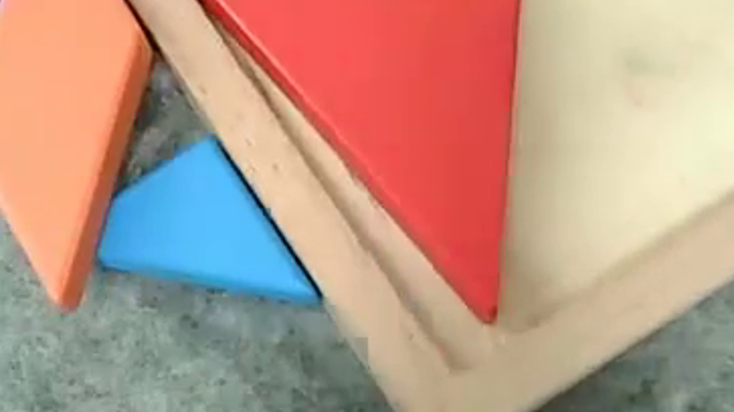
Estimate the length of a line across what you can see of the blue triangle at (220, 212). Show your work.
True size ≈ 2.2 cm
Opposite edges: (207, 285), (230, 158)
Size in pixels = √((230 − 207)² + (285 − 158)²) = 129 px
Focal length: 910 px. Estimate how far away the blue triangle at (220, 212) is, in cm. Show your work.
Distance from the camera = focal length × true size / size in pixels = 910 × 2.2 / 129 = 15.5 cm
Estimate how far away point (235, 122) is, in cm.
15.7
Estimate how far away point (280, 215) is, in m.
0.153
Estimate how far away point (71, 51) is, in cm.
14.8
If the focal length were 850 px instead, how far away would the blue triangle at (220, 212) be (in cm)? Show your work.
Distance from the camera = focal length × true size / size in pixels = 850 × 2.2 / 129 = 14.5 cm
